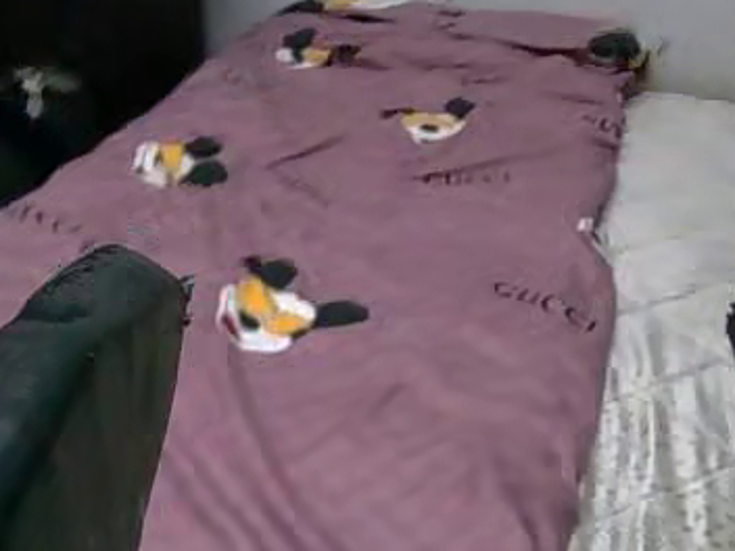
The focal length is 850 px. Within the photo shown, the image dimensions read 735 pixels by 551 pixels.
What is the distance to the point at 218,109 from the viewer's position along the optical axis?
3.632ft

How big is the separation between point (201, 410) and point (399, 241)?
0.297 meters

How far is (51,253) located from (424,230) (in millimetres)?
363

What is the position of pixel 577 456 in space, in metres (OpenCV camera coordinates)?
(0.149, 0.128, 0.599)

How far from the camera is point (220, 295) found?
29.62 inches

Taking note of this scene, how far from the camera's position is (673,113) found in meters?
1.239

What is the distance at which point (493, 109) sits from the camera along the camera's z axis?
1.111 meters

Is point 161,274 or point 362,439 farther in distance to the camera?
point 362,439

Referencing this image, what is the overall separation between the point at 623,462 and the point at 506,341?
137 millimetres

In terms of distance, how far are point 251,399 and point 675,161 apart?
700 millimetres

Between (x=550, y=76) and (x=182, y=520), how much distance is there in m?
0.881

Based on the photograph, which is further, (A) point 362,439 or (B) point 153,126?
(B) point 153,126

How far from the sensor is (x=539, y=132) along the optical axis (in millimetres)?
1055

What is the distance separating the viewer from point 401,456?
0.578 meters

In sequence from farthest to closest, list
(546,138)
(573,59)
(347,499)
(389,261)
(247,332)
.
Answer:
(573,59)
(546,138)
(389,261)
(247,332)
(347,499)

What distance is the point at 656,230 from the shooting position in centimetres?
91.8

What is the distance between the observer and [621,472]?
60.5 centimetres

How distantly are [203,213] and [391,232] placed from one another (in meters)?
0.197

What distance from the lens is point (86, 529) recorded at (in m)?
0.073

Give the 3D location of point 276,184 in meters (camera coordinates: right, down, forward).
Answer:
(-0.100, -0.101, 0.943)

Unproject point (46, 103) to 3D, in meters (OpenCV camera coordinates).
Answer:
(-0.477, -0.257, 1.273)

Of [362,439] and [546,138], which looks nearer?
[362,439]

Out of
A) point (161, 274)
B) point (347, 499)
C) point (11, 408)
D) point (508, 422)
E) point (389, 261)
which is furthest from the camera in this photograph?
point (389, 261)
